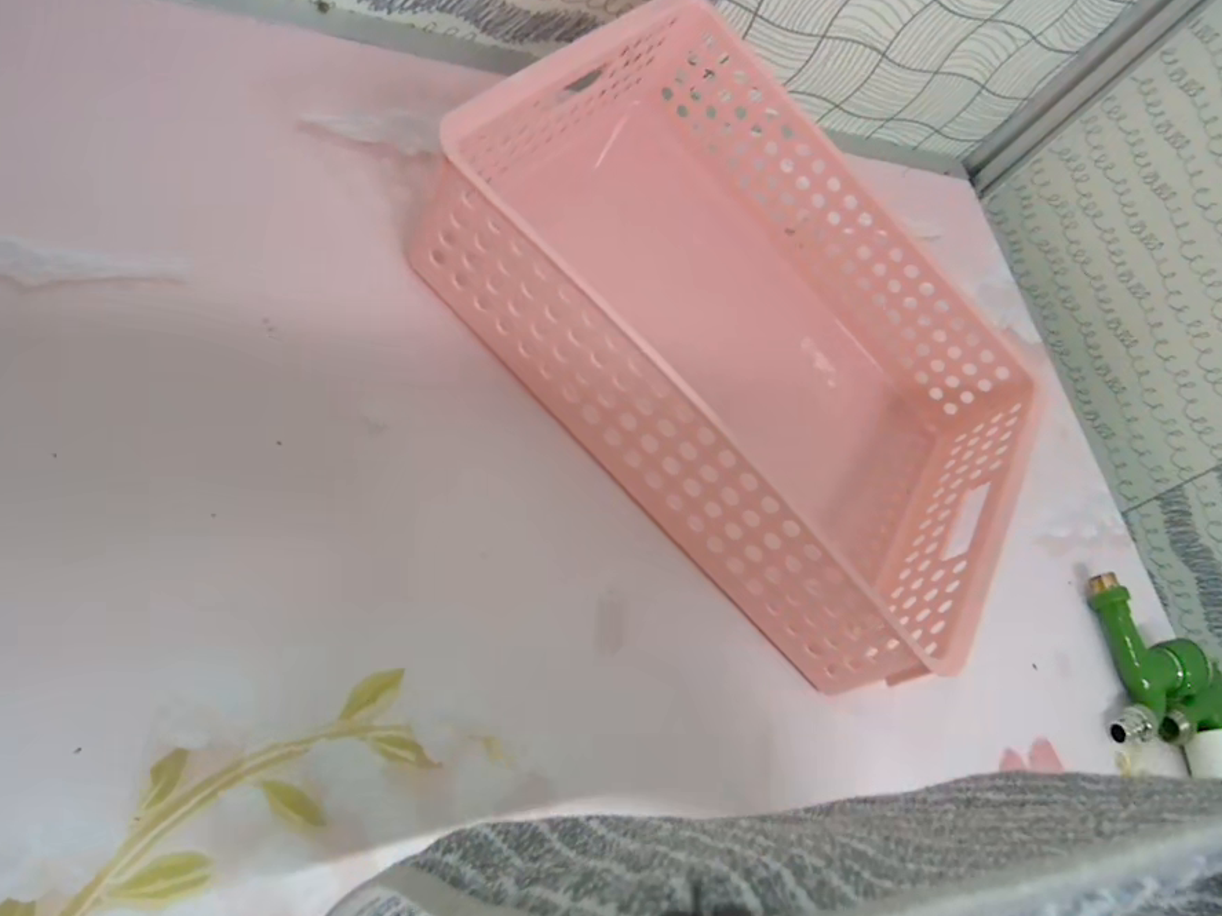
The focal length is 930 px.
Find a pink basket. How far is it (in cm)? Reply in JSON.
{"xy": [655, 237], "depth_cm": 57.4}
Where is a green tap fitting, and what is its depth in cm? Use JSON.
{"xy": [1168, 674], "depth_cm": 65.1}
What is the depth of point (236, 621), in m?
0.355
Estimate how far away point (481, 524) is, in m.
0.431
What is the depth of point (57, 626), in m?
0.323
